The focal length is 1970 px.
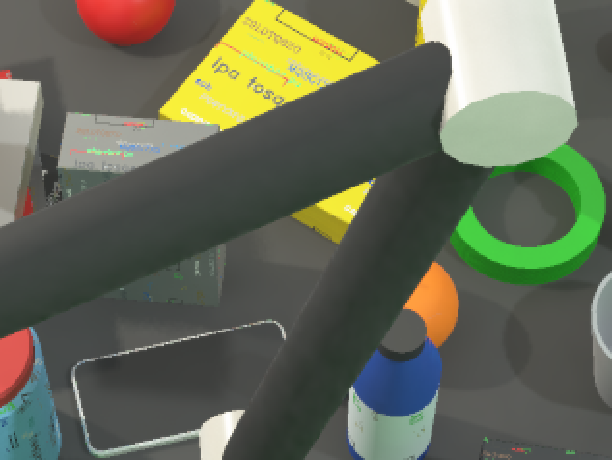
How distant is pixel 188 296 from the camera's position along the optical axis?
1.347 metres

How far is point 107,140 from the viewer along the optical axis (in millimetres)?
1226

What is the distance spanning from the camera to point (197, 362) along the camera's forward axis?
4.351 feet

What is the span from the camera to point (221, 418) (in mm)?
1120

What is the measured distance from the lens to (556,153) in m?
1.395

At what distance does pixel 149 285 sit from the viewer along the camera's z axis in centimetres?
133.7

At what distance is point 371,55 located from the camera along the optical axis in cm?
146.5

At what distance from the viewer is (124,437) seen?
1.297m
